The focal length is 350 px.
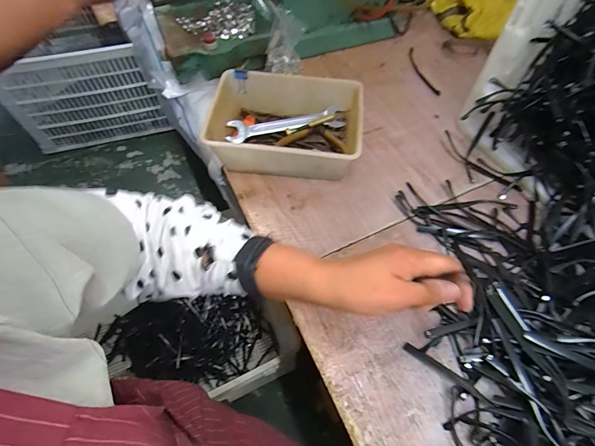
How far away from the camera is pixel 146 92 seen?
140.4 cm

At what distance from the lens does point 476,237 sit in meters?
0.428

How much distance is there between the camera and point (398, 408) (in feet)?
1.140

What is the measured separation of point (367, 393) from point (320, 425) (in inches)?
27.48

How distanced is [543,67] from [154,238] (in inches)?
19.14

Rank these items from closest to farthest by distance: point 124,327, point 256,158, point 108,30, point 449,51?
point 256,158 < point 449,51 < point 124,327 < point 108,30

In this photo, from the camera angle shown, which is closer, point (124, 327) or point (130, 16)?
point (130, 16)

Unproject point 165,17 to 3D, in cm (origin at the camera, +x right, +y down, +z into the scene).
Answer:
(-21.8, -34.3, 60.8)

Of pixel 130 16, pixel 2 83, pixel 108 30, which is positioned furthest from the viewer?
pixel 108 30

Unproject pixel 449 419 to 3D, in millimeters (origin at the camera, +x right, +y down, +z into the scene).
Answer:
(150, 193, 337)

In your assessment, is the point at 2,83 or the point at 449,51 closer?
the point at 449,51

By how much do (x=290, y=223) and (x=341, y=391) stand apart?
211 mm

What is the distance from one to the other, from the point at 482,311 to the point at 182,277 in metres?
0.303

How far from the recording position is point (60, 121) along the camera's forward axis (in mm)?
1435

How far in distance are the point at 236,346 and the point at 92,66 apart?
1.067 m

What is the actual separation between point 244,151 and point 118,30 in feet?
4.938

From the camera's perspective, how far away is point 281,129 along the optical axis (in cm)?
51.4

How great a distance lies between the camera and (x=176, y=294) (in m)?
0.325

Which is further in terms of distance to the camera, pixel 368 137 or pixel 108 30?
pixel 108 30

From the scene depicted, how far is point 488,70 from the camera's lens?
1.493ft

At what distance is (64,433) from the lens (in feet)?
0.671

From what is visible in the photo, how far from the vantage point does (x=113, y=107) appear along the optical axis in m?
1.430

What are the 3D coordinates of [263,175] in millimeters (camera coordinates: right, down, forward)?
(-48, -67, 509)
